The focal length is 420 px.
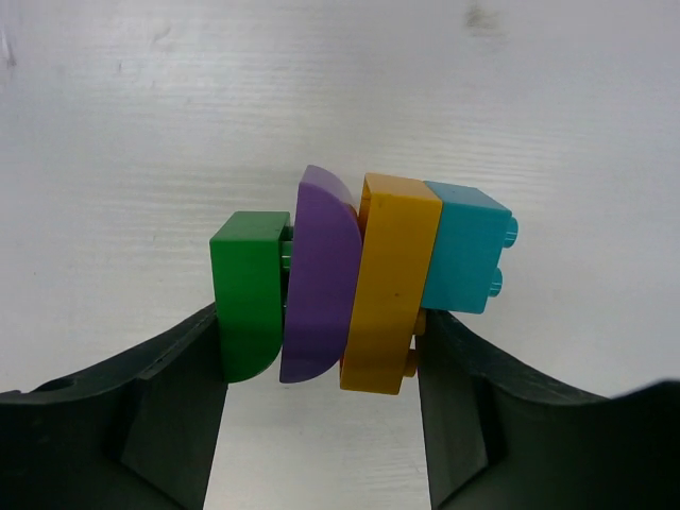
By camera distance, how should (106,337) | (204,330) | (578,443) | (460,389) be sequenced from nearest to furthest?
1. (578,443)
2. (460,389)
3. (204,330)
4. (106,337)

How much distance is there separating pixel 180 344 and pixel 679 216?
0.240 m

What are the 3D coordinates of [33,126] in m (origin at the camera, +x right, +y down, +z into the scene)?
(-0.124, -0.055, 0.169)

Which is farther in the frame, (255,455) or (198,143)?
(255,455)

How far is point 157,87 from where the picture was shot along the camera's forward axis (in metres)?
0.170

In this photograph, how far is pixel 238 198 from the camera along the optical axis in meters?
0.183

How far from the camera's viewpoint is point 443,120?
18.5cm

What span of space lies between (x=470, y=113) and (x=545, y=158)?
1.69 inches

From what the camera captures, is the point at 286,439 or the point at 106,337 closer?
the point at 106,337

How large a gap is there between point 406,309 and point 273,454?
138 millimetres

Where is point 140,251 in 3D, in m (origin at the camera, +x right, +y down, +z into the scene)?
(-0.087, -0.005, 0.184)

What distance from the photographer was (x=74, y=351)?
19.1 cm

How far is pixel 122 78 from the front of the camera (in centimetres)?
16.8

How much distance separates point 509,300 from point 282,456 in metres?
0.141

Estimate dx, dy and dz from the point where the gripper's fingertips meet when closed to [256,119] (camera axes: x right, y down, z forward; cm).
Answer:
(-2.8, -7.8, 2.7)

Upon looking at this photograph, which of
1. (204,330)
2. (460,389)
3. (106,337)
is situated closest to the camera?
(460,389)

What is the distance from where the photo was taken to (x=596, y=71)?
187 millimetres

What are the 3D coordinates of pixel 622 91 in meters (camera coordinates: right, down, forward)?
(0.132, -0.078, 0.190)

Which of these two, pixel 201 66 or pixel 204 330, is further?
pixel 201 66

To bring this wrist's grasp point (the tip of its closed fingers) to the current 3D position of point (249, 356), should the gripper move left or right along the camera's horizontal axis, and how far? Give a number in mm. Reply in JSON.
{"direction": "left", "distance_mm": 20}

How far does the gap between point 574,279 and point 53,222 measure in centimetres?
24.6

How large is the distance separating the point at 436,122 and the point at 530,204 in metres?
0.061

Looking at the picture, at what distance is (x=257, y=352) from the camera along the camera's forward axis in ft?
0.398

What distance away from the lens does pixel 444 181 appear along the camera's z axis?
191 millimetres

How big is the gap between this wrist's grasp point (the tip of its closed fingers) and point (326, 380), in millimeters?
71

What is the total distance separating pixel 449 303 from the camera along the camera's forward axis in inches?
4.60

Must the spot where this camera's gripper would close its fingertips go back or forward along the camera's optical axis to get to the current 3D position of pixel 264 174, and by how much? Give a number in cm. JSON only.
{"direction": "forward", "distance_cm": 3.3}
